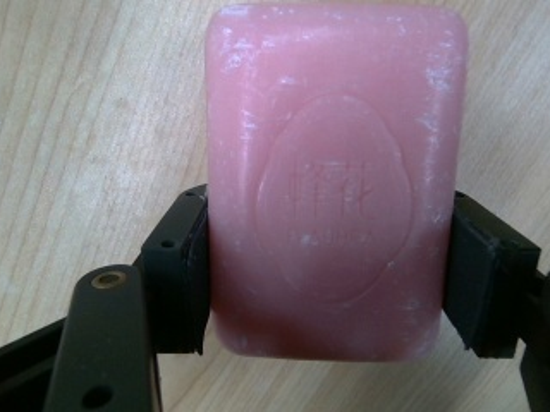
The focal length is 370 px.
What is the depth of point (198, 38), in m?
0.096
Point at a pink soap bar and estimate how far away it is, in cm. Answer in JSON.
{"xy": [336, 78], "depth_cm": 6.7}
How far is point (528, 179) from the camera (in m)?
0.106
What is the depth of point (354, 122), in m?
0.067
